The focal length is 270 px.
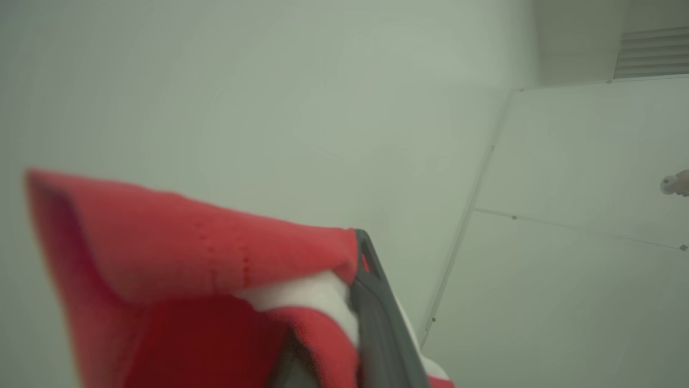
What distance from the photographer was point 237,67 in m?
0.39

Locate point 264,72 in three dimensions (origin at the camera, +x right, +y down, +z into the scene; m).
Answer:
(-0.124, -0.222, 0.415)

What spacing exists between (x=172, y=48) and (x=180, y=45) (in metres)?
0.01

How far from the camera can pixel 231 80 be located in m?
0.39

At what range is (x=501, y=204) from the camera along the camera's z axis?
96.2 cm

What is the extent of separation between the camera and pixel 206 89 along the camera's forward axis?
14.65 inches

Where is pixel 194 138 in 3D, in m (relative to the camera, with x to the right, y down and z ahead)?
(-0.214, -0.109, 0.381)

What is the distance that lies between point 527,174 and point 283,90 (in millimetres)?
895

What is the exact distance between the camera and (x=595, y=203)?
2.602 ft

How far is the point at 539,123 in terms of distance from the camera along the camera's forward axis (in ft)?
3.13

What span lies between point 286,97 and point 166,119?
0.610ft

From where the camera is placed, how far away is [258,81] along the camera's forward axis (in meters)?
0.41

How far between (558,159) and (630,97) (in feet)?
0.93

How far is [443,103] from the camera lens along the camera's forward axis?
777 mm

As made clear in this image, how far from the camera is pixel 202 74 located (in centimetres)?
36.3

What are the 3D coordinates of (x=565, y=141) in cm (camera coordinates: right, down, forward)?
(75.1, -24.7, 88.0)

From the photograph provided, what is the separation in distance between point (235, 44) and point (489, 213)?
0.97 meters
